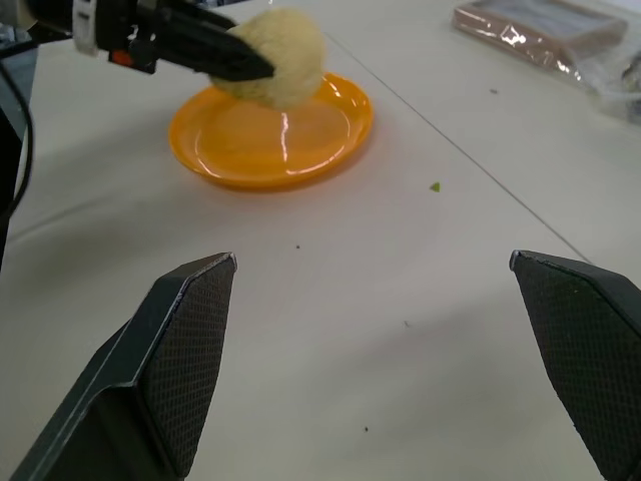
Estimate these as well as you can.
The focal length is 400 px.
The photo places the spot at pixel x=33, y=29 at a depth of 26.8 cm.
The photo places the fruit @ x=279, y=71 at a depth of 30.1 cm.
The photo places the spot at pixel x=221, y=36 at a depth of 27.4 cm.
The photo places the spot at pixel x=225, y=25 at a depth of 32.8 cm.
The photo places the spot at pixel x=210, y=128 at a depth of 40.4 cm.
